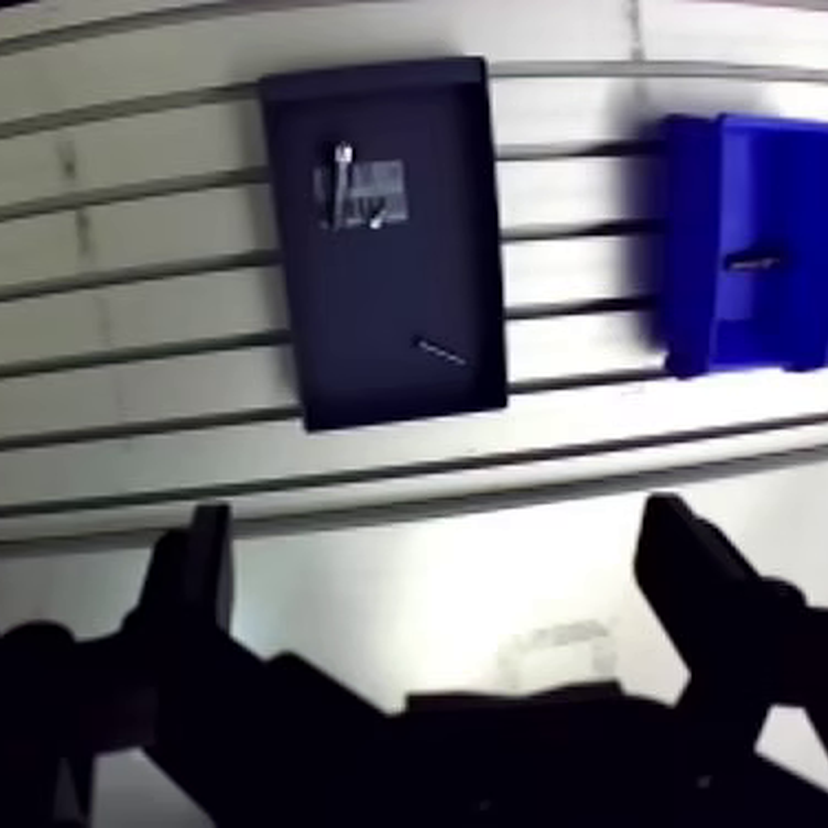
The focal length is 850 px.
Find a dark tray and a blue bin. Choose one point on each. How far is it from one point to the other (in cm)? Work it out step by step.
Dark tray: pixel (386, 265), depth ≈ 49.1 cm
Blue bin: pixel (692, 219), depth ≈ 44.6 cm
Gap in the image plane ≈ 18.2 cm
Depth gap = 49.1 - 44.6 = 4.5 cm
Distance = √(gap in the image plane² + depth gap²) = √(18.2² + 4.5²) = 18.7 cm
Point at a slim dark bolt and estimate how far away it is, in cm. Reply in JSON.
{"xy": [441, 353], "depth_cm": 50.9}
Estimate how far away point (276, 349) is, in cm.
51.8
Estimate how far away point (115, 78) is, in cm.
45.0
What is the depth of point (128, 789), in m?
0.65
